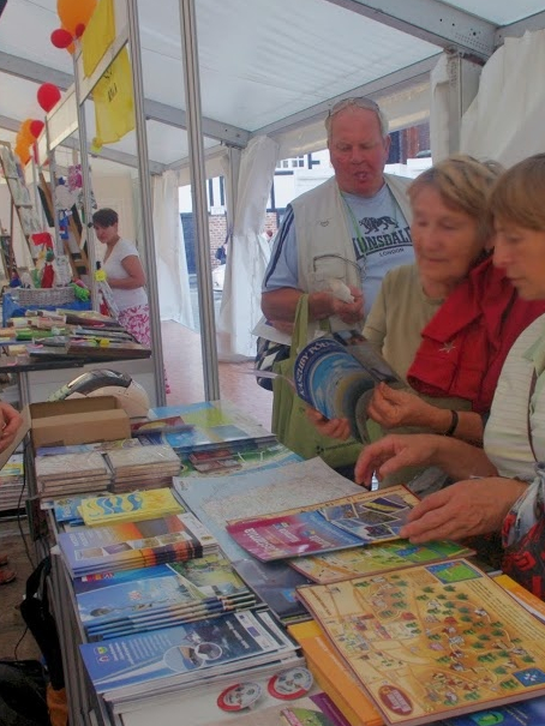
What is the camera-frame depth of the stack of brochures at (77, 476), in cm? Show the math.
Opposite edges: (34, 478), (109, 467)
Physical span across the line of sight ≈ 15.7 cm
Span in pixels = √((109 − 34)² + (478 − 467)²) = 76 px
Focal length ≈ 790 px
Depth = focal length × physical span / span in pixels = 790 × 15.7 / 76 = 163.2 cm
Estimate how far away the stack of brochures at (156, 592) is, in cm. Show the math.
Opposite edges: (77, 616), (243, 580)
Physical span across the line of sight ≈ 23.9 cm
Span in pixels = √((243 − 77)² + (616 − 580)²) = 170 px
Depth = focal length × physical span / span in pixels = 790 × 23.9 / 170 = 111.1 cm
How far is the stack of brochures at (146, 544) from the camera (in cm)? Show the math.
Opposite edges: (60, 554), (209, 531)
Physical span across the line of sight ≈ 24.7 cm
Span in pixels = √((209 − 60)² + (554 − 531)²) = 151 px
Depth = focal length × physical span / span in pixels = 790 × 24.7 / 151 = 129.2 cm
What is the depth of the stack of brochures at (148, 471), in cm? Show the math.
Opposite edges: (110, 471), (181, 462)
Physical span across the line of sight ≈ 15.4 cm
Span in pixels = √((181 − 110)² + (471 − 462)²) = 72 px
Depth = focal length × physical span / span in pixels = 790 × 15.4 / 72 = 169.0 cm
